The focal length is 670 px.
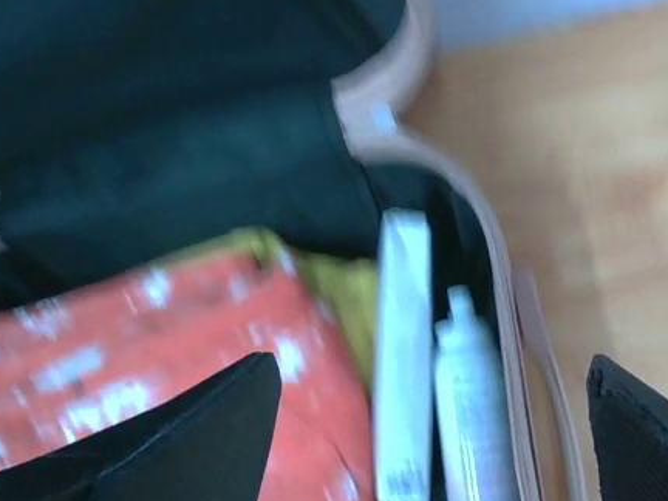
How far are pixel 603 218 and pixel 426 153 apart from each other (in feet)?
0.476

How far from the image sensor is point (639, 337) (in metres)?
0.403

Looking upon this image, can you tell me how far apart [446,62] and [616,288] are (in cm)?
21.4

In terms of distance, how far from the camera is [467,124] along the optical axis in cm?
48.5

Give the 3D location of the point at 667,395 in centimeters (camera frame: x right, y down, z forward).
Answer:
(21.0, 9.1, 38.8)

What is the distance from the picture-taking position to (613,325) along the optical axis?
0.411 meters

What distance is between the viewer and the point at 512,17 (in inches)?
18.64

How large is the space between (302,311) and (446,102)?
210 millimetres

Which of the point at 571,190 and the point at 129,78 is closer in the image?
the point at 129,78

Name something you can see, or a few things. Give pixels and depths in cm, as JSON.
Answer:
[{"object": "tube", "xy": [402, 362], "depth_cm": 37.0}]

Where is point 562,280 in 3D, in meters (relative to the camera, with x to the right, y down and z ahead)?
(0.154, 0.020, 0.432)

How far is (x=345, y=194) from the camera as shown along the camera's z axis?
404 mm

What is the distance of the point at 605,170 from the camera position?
43.7cm

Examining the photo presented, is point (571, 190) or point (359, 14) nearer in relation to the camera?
point (359, 14)

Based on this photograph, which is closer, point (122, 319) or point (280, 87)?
point (280, 87)

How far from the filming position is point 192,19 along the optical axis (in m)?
0.338

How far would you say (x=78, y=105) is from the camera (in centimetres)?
40.8

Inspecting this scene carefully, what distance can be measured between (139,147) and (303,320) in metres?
0.148
